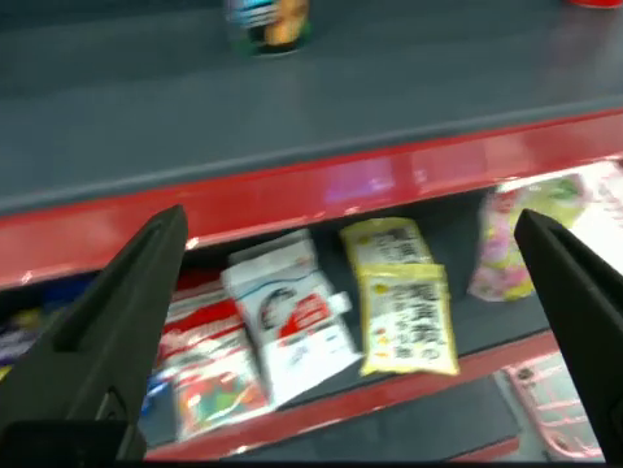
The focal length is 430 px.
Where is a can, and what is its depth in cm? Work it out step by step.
Pixel: (266, 21)
Edge pixels: (230, 27), (309, 27)
Size in the image = 309 - 230 = 79 px
Actual size ≈ 7.0 cm
Depth = focal length × actual size / size in the image = 430 × 7.0 / 79 = 38.1 cm
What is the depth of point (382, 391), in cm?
60.2
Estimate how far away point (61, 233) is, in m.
0.252
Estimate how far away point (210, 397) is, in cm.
56.4
